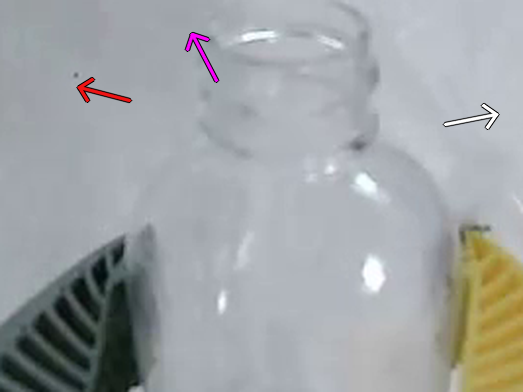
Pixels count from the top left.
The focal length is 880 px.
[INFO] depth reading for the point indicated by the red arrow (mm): 203
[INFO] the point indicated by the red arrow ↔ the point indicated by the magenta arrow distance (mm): 30
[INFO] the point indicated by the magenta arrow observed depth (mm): 208
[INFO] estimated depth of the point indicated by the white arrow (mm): 212
